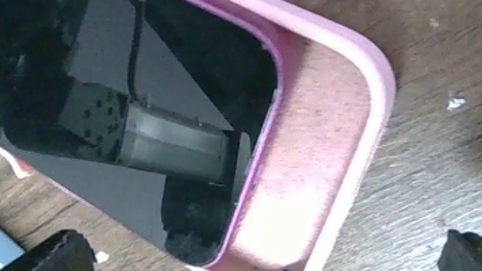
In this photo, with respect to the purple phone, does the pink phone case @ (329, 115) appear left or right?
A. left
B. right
B
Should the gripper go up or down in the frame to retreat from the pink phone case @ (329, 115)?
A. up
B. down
B
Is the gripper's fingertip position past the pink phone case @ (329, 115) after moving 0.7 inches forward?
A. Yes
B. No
B
